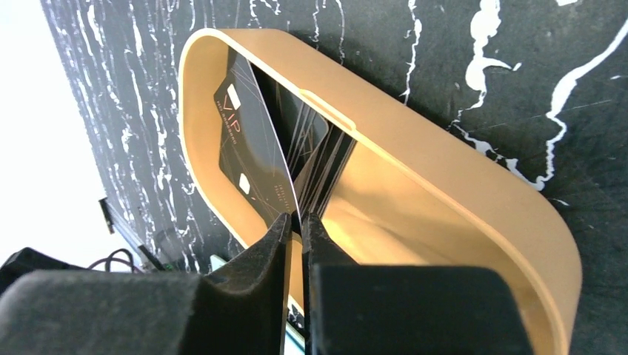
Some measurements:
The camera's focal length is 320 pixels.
(1) Could you figure out which of point (389, 187) and point (605, 298) is farther away?
Solution: point (389, 187)
(2) From where the camera stands, is the tray at pixel (459, 177) or point (204, 259) closer?
Solution: tray at pixel (459, 177)
(3) Which object has the greater depth, point (334, 184) or point (329, 242)?
Solution: point (334, 184)
